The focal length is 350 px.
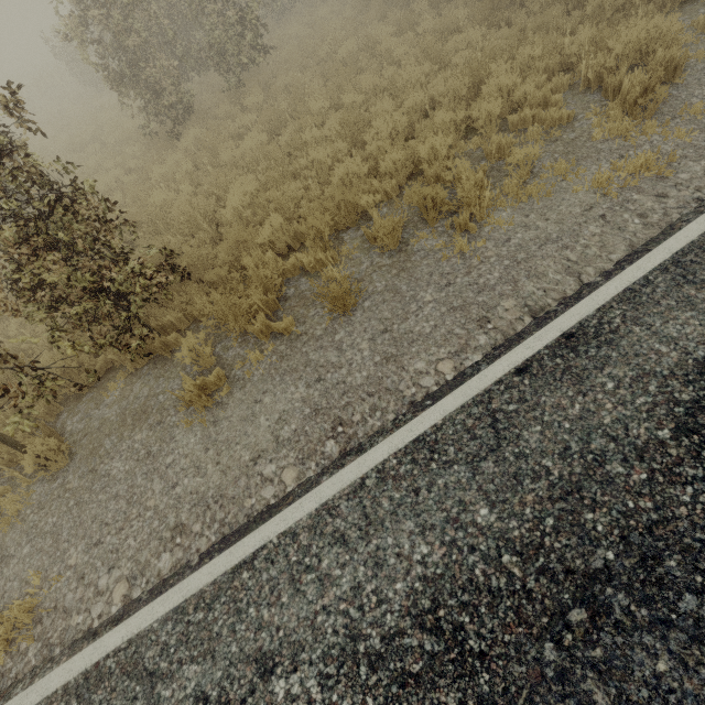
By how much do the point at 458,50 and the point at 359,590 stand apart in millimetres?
10649

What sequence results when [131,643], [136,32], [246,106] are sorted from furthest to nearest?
[246,106], [136,32], [131,643]

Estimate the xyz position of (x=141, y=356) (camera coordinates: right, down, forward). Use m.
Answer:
(-3.14, 0.06, 5.24)

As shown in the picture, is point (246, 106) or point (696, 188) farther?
point (246, 106)

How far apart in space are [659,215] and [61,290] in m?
6.94

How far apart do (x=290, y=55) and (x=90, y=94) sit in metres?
16.5

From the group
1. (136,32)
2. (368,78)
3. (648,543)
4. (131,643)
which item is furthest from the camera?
(136,32)

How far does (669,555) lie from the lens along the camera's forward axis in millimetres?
2258

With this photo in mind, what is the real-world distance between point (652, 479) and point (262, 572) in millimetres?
3111

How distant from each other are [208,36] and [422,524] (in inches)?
523

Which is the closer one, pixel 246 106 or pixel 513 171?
pixel 513 171

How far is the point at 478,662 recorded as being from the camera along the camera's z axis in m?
2.26

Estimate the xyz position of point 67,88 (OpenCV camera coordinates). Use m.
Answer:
(-18.88, -17.49, 23.38)

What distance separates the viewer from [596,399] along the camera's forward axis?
2.95m

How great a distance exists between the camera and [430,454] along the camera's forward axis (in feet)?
10.3

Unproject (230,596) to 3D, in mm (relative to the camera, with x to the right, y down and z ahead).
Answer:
(-1033, 2071, 2992)

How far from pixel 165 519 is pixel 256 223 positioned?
5.03m

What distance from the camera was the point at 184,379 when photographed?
14.7 feet

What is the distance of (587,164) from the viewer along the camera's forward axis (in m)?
4.84

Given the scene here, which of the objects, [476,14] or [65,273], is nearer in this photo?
[65,273]

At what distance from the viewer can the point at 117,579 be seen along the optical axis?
11.7 feet

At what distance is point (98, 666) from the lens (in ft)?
9.88

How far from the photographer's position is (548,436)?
290 centimetres
